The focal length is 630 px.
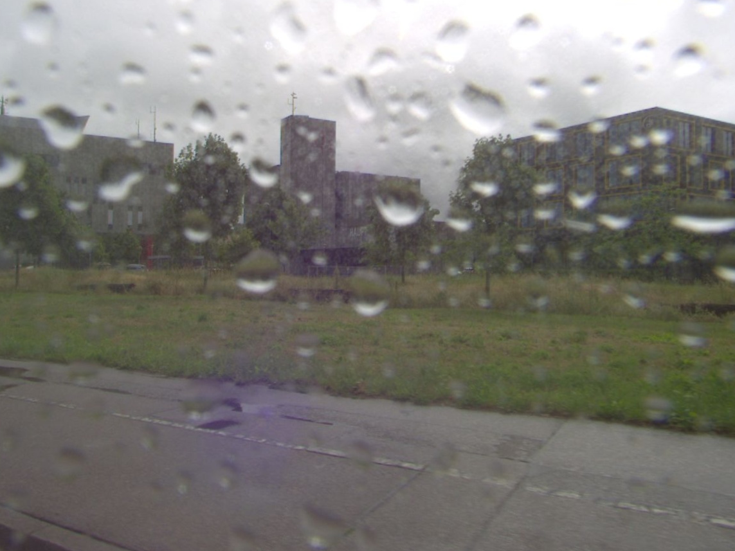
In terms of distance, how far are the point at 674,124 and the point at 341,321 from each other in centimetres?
5664

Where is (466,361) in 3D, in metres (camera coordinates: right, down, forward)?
(1.35, 1.14, 9.00)

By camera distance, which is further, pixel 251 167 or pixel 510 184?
pixel 251 167

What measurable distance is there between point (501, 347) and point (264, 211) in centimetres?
5245

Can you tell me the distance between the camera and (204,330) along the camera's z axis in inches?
492

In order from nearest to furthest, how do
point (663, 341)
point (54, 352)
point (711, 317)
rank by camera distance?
point (54, 352) → point (663, 341) → point (711, 317)

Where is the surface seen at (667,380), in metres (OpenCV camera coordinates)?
(3.57, 1.21, 8.02)

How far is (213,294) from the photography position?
2565cm

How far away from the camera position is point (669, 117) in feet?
202

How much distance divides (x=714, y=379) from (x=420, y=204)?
95.5 feet

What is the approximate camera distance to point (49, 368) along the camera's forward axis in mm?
8312

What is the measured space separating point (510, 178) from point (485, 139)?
4.78ft

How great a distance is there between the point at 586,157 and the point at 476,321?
55.8 metres

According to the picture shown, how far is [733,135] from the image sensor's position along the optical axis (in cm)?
6832

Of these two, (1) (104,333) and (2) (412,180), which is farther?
(2) (412,180)

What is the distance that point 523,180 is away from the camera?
21.0m

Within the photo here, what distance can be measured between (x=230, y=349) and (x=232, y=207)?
17.0 meters

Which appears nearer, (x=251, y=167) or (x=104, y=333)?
(x=104, y=333)

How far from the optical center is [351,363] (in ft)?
28.0

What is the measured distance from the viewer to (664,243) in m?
39.6

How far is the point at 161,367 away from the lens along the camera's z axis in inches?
324

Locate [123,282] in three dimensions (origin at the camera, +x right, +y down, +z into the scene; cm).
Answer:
(-1200, 36, 3010)

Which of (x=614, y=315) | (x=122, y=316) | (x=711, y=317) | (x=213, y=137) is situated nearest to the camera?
(x=122, y=316)
